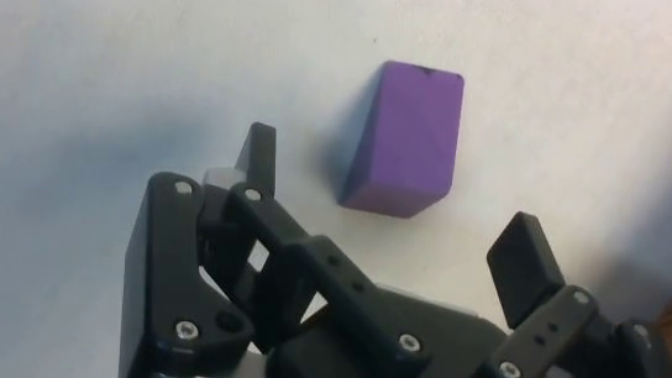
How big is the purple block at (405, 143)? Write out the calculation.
Actual size ≈ 5.6 cm
Edges: (391, 215), (421, 66)
Apparent size = √((421 − 391)² + (215 − 66)²) = 152 px
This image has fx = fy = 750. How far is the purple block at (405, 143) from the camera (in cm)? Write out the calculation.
Depth = focal length × actual size / apparent size = 750 × 5.6 / 152 = 27.6 cm
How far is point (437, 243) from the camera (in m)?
0.304
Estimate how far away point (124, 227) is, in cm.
29.3
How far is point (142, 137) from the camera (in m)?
0.270
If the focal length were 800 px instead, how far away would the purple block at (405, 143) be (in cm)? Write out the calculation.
Depth = focal length × actual size / apparent size = 800 × 5.6 / 152 = 29.5 cm
